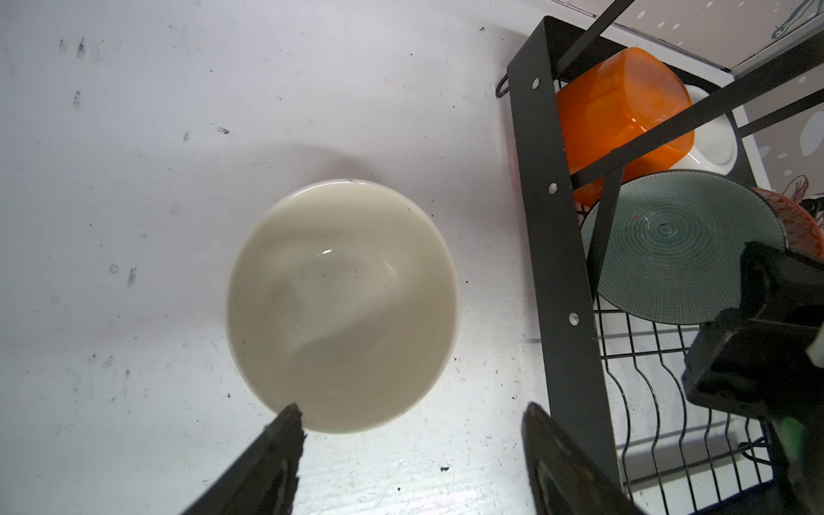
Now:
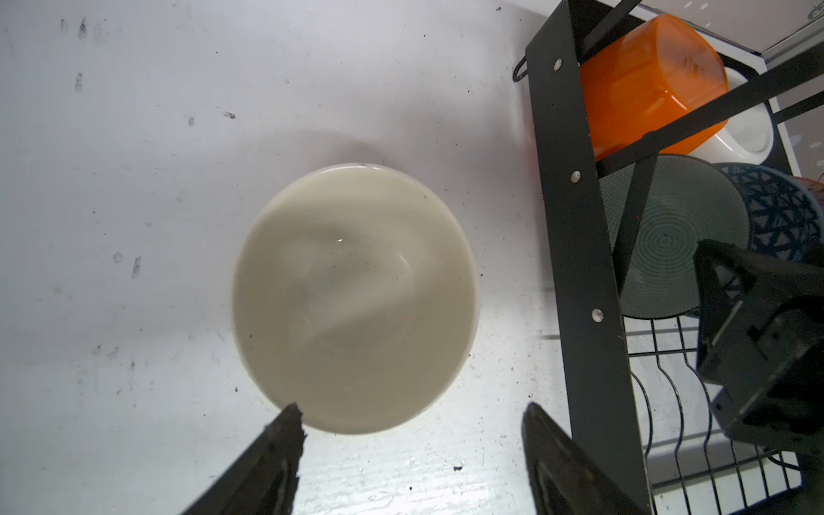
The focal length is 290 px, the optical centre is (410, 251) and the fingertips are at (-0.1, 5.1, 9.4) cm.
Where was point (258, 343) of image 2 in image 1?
[251, 349]
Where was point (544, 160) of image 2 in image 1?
[524, 172]
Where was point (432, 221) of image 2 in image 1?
[416, 231]
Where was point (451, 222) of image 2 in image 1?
[434, 232]
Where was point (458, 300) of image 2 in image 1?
[441, 305]
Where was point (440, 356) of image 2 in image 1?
[424, 360]
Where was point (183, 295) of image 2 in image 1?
[177, 305]
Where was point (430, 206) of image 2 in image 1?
[414, 218]
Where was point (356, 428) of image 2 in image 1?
[346, 429]
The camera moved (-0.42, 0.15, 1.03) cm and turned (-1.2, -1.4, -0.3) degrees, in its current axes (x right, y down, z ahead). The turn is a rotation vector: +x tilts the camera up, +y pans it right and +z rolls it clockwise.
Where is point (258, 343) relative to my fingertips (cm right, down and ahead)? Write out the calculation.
Match in image 1: (251, 349)
Lens distortion: small
With the camera's turn undone = (251, 349) rotated by (1.2, 1.4, 0.3) degrees = (261, 340)
Disparity in x = 261 - 258 = 3 px, too small to triangulate
Depth by eye ≈ 12.4 cm
Right of the camera ≈ -6.5 cm
Down from the camera ≈ 3.7 cm
Offset = (right, down, depth) - fingertips = (-6.5, 3.7, 12.4) - (-0.1, 5.1, 9.4) = (-6.4, -1.4, 3.0) cm
Would closing now pinch that exact spot? no
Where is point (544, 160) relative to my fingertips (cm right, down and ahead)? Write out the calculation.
Match in image 1: (524, 172)
Lens distortion: small, but non-square pixels can throw off triangulation
Depth by eye ≈ 24.6 cm
Right of the camera ≈ 11.4 cm
Down from the camera ≈ -7.2 cm
Offset = (right, down, depth) - fingertips = (11.4, -7.2, 24.6) - (-0.1, 5.1, 9.4) = (11.5, -12.3, 15.2) cm
Would closing now pinch that exact spot? no
